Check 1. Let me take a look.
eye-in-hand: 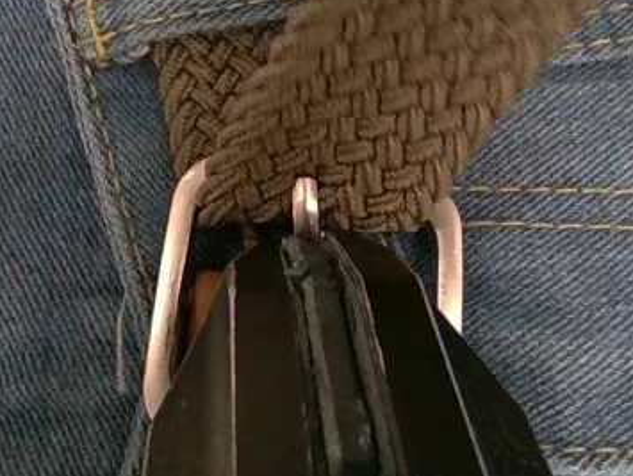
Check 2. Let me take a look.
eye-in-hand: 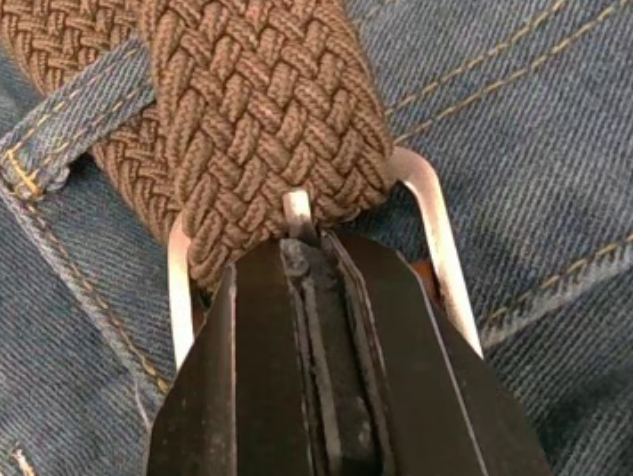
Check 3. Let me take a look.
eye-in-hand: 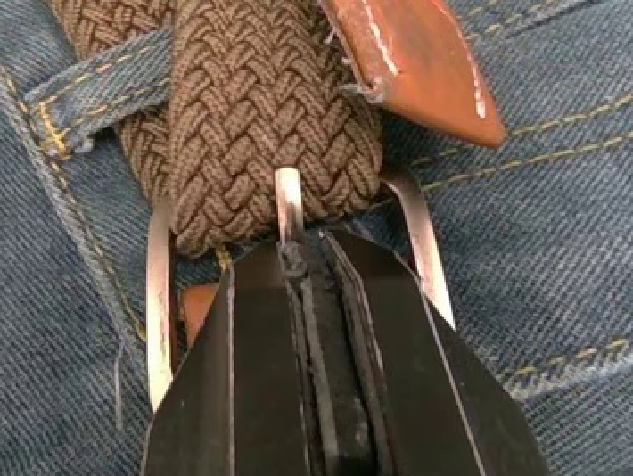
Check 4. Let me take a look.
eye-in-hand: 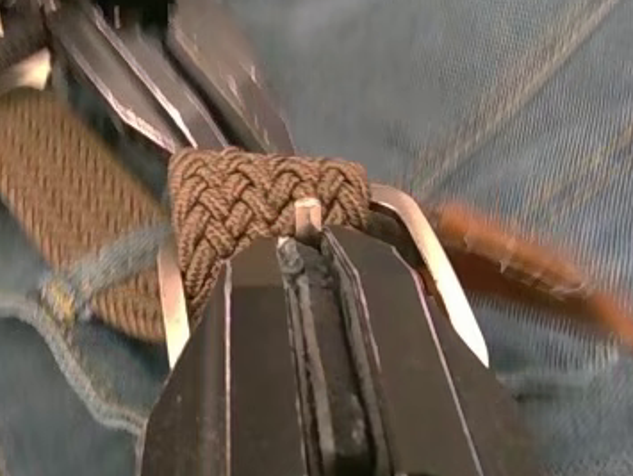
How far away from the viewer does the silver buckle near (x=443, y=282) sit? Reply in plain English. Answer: Maybe 9.8 centimeters.
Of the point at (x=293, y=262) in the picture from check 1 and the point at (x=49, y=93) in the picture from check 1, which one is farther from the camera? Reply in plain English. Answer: The farther one is the point at (x=49, y=93) in the picture from check 1.
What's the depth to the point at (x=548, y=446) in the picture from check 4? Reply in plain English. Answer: About 15.6 centimeters from the camera.
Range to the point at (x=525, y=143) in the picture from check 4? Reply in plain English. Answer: About 20.4 centimeters.
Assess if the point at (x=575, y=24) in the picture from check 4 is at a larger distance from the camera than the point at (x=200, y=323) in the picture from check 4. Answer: yep
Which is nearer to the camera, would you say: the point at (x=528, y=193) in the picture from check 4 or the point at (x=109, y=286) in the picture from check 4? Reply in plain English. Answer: Pretty sure it's the point at (x=109, y=286) in the picture from check 4.
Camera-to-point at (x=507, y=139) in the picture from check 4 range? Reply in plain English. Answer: About 20.6 centimeters.
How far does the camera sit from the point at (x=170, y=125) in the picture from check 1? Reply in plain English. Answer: Around 9.6 centimeters.
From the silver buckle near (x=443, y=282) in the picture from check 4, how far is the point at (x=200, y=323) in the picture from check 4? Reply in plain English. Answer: Close to 3.9 centimeters.
